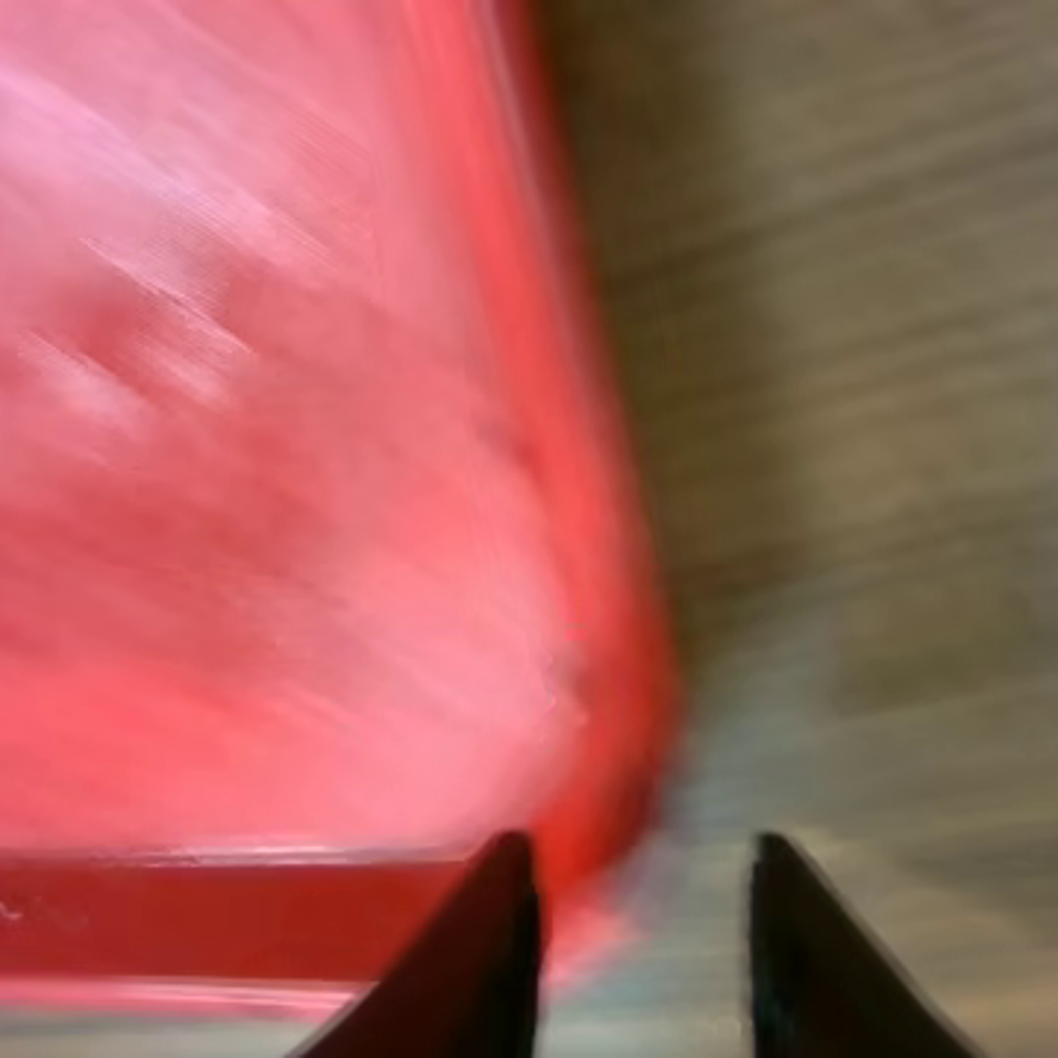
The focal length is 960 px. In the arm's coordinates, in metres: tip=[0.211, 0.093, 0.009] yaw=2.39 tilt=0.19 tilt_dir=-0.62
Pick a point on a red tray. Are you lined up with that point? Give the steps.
Red tray: at (86, 839)
Where the gripper would land: (677, 742)
Error right in the image: about -0.089 m
Error up in the image: about -0.032 m
Image right, in the arm's axes = (cos(yaw), sin(yaw)) = (cos(2.39), sin(2.39)) = (-0.731, 0.683)
Image up, in the arm's axes = (-sin(yaw), cos(yaw)) = (-0.683, -0.731)
Move = error right * image right + error up * image up = -0.089 * (-0.731, 0.683) + (-0.032) * (-0.683, -0.731) = (0.087, -0.037) m
Goal = tip + move = (0.211, 0.093) + (0.087, -0.037) = (0.298, 0.056) m
Length of the move = sqrt(0.087^2 + (-0.037)^2) = 0.095 m
Lined up (within 0.02 m)? 0.095 >= 0.02, so no
